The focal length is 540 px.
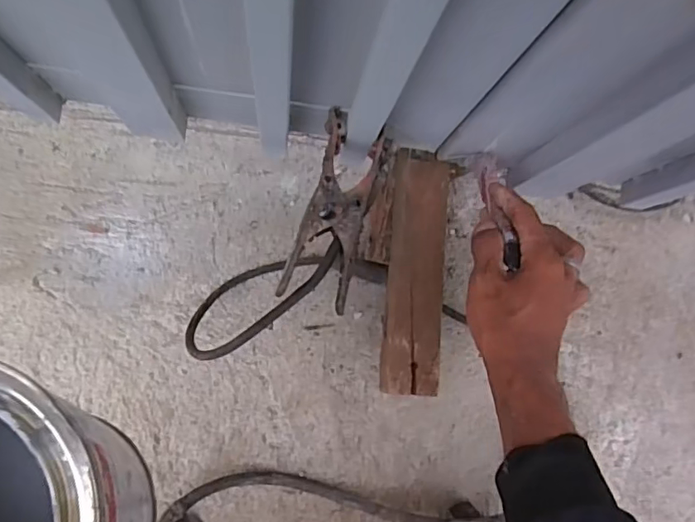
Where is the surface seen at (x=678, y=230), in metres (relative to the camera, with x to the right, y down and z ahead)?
(0.401, -0.037, 0.673)

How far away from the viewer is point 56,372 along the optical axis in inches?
22.29

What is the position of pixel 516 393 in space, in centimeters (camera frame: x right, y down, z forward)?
(10.9, 8.6, 35.5)

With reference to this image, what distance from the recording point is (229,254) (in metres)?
0.597

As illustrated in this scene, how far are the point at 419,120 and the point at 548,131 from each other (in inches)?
4.32

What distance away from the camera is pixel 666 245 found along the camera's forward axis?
2.200 feet

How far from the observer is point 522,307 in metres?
0.372

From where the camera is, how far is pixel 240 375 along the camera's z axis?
590 millimetres

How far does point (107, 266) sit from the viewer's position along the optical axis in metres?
0.580

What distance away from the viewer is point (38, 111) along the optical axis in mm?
466

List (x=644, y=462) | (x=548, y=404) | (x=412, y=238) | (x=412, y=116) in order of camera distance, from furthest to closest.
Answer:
(x=644, y=462), (x=412, y=238), (x=412, y=116), (x=548, y=404)

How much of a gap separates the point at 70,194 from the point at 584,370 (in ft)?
2.017

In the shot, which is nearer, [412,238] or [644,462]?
[412,238]

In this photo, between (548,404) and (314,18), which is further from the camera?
(314,18)

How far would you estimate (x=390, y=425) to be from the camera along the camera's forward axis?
1.981 ft

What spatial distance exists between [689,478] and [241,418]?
52.2 cm

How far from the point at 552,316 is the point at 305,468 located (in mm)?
341

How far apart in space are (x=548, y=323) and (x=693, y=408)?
0.407m

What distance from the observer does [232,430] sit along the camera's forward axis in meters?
0.586

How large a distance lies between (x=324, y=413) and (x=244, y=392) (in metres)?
0.091

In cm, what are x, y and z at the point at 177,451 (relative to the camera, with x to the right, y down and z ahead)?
(-18.2, 20.3, 57.8)

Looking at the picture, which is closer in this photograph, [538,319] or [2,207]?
[538,319]

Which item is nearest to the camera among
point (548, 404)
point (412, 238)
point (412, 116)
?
point (548, 404)
